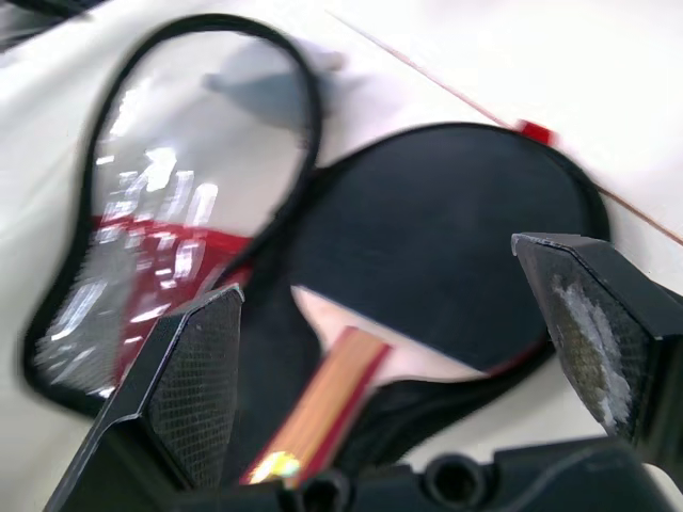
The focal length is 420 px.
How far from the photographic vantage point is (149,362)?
0.068 m

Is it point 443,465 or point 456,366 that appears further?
point 456,366

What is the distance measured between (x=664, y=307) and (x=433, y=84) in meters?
0.305

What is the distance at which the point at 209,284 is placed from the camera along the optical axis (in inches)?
9.66

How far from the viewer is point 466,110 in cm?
30.5

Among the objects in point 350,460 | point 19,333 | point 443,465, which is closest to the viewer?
point 443,465

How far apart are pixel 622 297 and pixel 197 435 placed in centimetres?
7.3

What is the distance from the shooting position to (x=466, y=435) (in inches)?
7.11

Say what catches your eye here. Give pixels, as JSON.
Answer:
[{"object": "paddle", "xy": [427, 257]}]

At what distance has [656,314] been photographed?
6.1cm

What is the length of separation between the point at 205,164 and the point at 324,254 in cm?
13.0

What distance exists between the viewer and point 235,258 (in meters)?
0.249

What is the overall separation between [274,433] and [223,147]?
214 millimetres

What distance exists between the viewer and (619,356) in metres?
0.066

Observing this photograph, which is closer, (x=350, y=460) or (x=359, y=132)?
(x=350, y=460)

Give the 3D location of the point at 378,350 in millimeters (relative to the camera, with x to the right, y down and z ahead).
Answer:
(21, 46, 203)

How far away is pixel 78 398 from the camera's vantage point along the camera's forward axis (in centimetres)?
22.0

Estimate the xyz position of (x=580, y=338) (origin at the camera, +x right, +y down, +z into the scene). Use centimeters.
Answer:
(4.5, 1.5, 7.8)
